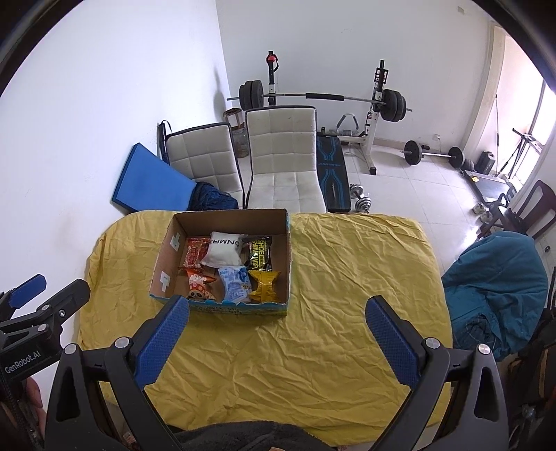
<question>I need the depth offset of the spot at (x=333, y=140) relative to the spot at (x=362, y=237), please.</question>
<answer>The spot at (x=333, y=140) sits 122.7 cm further back.</answer>
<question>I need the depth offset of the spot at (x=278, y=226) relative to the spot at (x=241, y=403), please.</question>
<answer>The spot at (x=278, y=226) sits 22.2 cm further back.</answer>
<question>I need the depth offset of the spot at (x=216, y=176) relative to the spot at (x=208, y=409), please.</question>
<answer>The spot at (x=216, y=176) sits 75.9 cm further back.</answer>
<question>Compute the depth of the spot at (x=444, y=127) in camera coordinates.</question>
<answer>Around 174.5 cm.</answer>
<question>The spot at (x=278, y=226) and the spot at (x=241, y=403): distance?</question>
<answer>Close to 47.7 cm.</answer>
